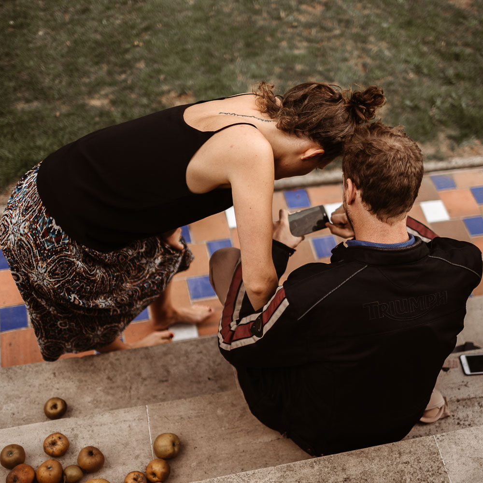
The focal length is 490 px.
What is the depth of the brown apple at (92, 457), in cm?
229.5
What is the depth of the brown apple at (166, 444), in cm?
236.5
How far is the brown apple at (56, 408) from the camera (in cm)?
266.4
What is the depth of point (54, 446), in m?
2.324
